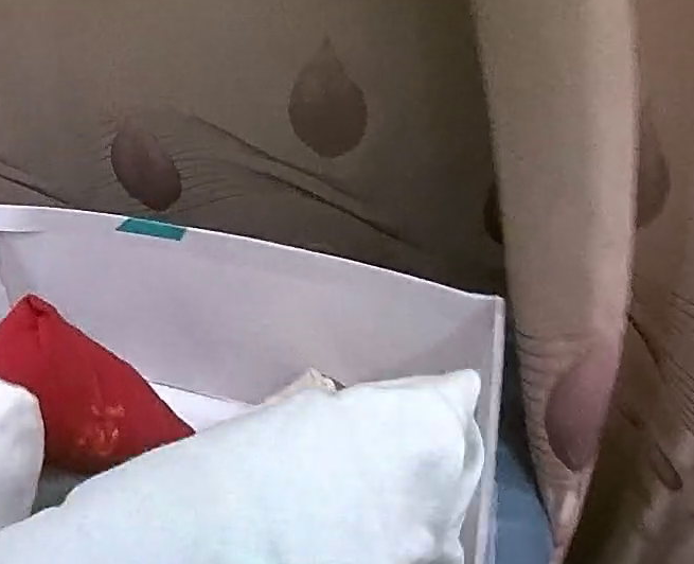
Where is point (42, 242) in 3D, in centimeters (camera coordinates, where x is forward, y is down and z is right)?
(35.1, -2.8, -17.4)

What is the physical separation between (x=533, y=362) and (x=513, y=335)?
52 mm

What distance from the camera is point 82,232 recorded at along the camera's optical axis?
0.345 m

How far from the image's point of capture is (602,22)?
22.3cm

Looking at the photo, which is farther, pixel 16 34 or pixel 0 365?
pixel 16 34

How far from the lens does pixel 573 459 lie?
33.7cm

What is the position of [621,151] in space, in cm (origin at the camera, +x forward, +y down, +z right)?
(25.3, -5.8, 11.6)

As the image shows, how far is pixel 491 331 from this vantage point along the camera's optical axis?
313 mm

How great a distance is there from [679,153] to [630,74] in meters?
0.142

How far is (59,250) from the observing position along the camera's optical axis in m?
0.354

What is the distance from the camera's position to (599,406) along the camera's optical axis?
1.058 feet

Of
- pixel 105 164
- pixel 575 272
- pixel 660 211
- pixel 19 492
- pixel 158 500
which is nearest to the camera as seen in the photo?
pixel 158 500

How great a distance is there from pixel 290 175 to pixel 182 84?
0.103 metres

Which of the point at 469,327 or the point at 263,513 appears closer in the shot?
the point at 263,513

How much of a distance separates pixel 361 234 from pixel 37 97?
276mm

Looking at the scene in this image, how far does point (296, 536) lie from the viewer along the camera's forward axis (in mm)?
88

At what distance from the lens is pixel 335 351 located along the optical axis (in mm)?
350
